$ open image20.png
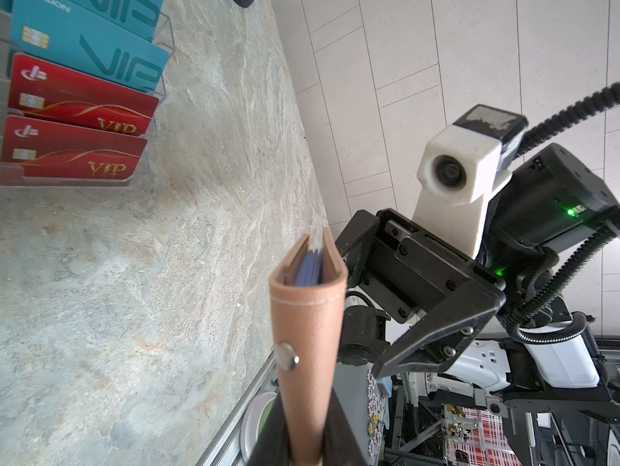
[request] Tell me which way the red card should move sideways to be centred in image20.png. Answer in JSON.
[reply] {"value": "right"}
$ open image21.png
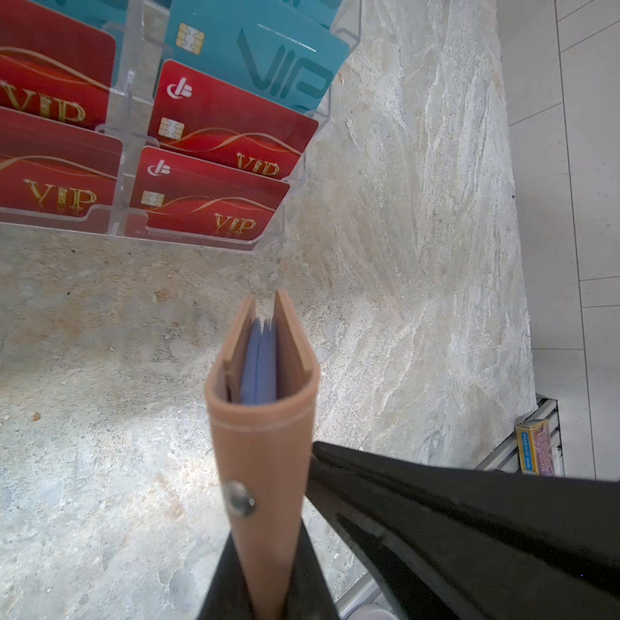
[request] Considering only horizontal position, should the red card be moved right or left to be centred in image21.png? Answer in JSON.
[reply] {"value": "right"}
